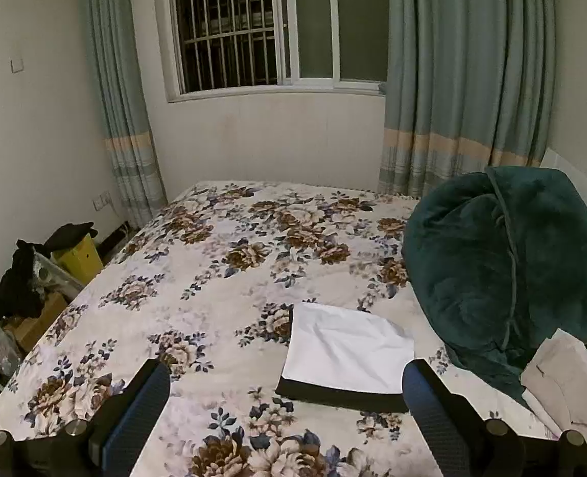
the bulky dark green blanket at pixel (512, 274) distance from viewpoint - 78.6 centimeters.
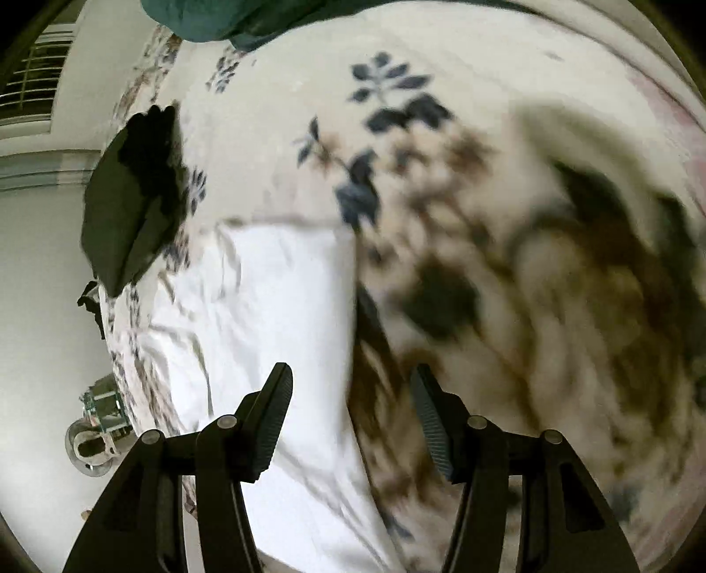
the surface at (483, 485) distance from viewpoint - 4.5 centimeters.
